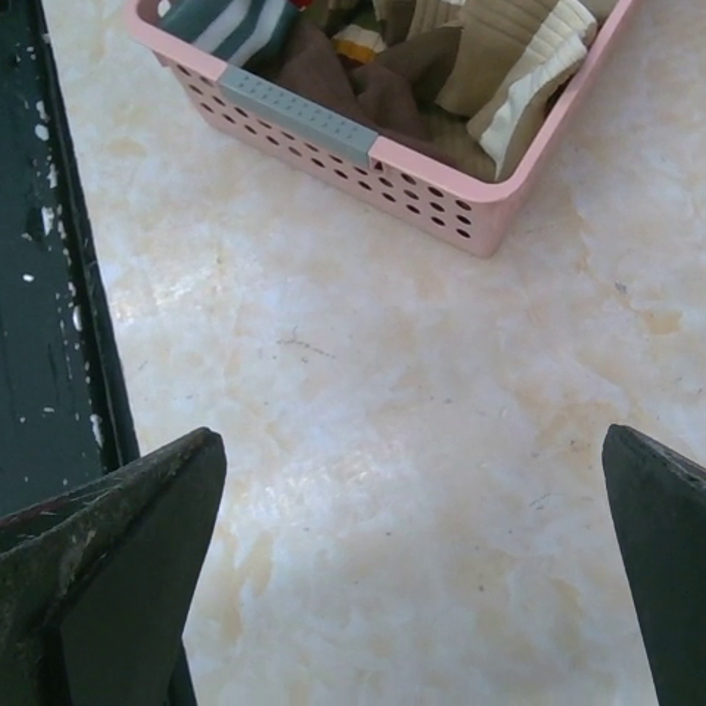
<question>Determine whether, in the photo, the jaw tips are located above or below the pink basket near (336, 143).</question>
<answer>Below.</answer>
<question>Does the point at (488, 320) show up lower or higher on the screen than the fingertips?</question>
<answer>Higher.</answer>
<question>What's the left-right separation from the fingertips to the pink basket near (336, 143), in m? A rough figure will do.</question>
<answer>0.04 m to the left.</answer>
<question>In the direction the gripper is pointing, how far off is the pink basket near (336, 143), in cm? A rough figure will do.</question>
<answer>~17 cm.</answer>
